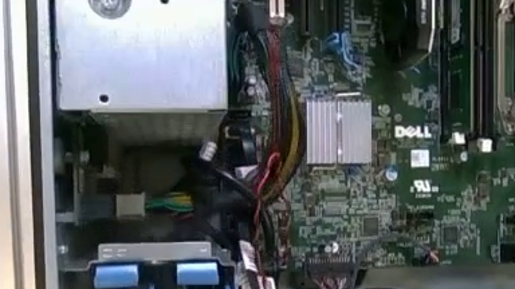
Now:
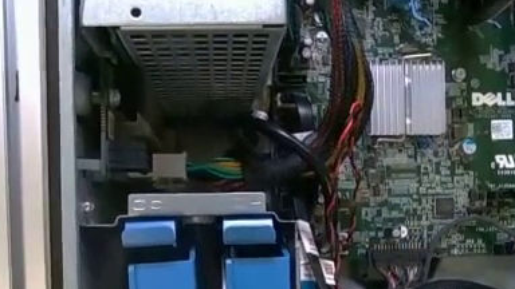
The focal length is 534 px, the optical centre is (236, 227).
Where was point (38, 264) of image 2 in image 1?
[7, 278]
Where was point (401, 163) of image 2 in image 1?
[334, 188]
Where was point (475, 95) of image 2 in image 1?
[398, 128]
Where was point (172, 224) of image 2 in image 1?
[135, 268]
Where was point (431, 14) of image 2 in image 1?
[361, 56]
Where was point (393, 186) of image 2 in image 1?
[326, 207]
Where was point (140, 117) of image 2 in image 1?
[105, 167]
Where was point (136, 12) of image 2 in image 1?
[104, 98]
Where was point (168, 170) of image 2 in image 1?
[129, 209]
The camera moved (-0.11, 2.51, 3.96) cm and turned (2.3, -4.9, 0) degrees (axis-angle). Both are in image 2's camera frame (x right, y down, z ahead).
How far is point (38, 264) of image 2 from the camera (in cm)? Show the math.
Same point in image 1: (7, 278)
Lens distortion: small
Corrected for the turn = (7, 278) rotated by (-2.3, 4.9, 0) degrees = (58, 298)
Disparity in y = 298 − 264 = 34 px
Pixels from centre = 298 − 227 = 71 px
Depth = (focal length × move down − pixels from centre × move ahead) ÷ disparity = (534 × 2.51 − 71 × 3.96) ÷ 34 = (1340.34 − 281.16) ÷ 34 = 1059.18 ÷ 34 = 31.2 cm
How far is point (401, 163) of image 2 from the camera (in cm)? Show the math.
Same point in image 1: (334, 188)
Lens distortion: small
Corrected for the turn = (334, 188) rotated by (-2.3, 4.9, 0) degrees = (382, 209)
Disparity in y = 209 − 163 = 46 px
Pixels from centre = 209 − 227 = -18 px
Depth = (focal length × move down − pixels from centre × move ahead) ÷ disparity = (534 × 2.51 − (-18) × 3.96) ÷ 46 = (1340.34 − (-71.28)) ÷ 46 = 1411.62 ÷ 46 = 30.7 cm
